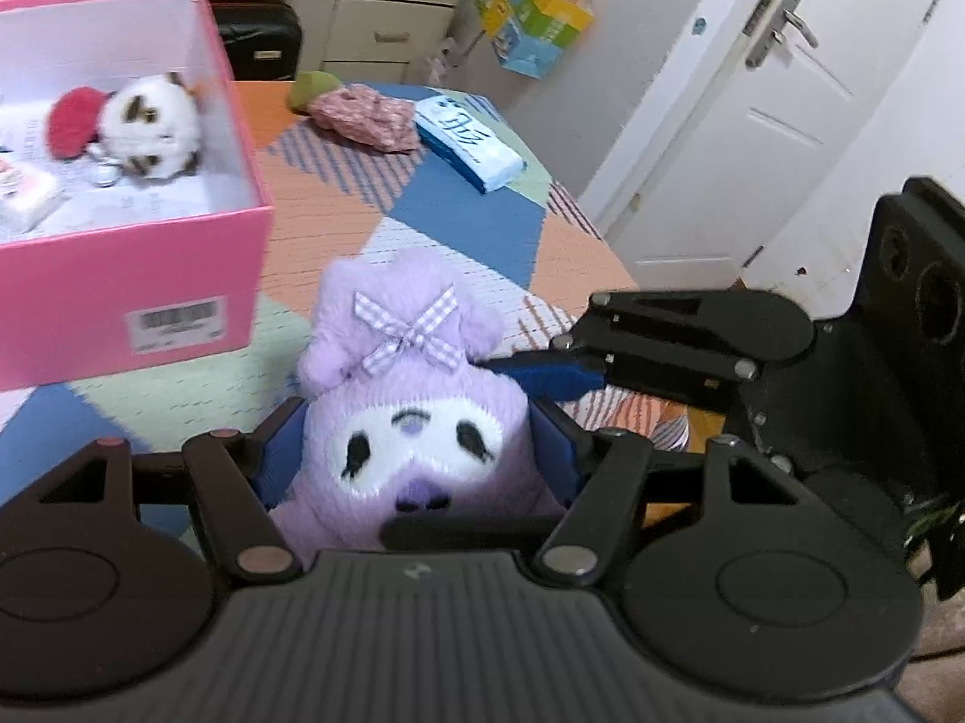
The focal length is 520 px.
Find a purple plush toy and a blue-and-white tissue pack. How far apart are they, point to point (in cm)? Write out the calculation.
Purple plush toy: at (409, 428), depth ≈ 13.1 cm
Blue-and-white tissue pack: at (451, 132), depth ≈ 48.4 cm
Difference across the image ≈ 18.9 cm
Depth difference = 48.4 - 13.1 = 35.3 cm
Distance = √(difference across the image² + depth difference²) = √(18.9² + 35.3²) = 40.0 cm
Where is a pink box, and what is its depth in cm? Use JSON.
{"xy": [95, 293], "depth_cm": 19.8}
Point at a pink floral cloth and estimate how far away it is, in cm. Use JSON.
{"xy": [366, 117], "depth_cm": 41.8}
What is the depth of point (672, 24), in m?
0.747
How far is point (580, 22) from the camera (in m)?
0.890
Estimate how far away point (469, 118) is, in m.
0.505
